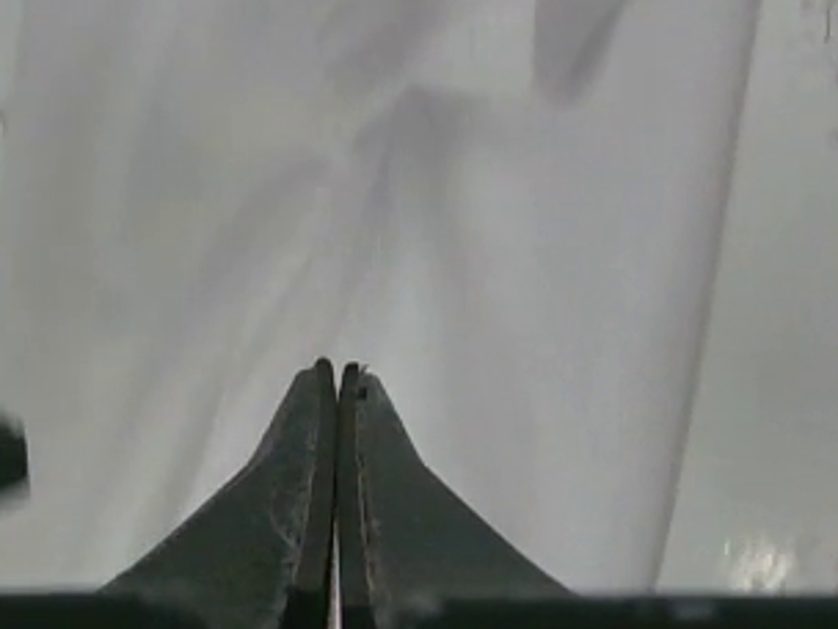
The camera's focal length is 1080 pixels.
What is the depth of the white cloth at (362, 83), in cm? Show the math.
Real size ~ 20.9 cm
Edge pixels: (23, 46), (735, 124)
Size in the image = sqrt((735 - 23)**2 + (124 - 46)**2) = 716 px
Depth = focal length * real size / size in the image = 1080 * 20.9 / 716 = 31.5 cm
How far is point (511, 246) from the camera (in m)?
0.290
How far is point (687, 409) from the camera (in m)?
0.277
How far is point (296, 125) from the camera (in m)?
0.307
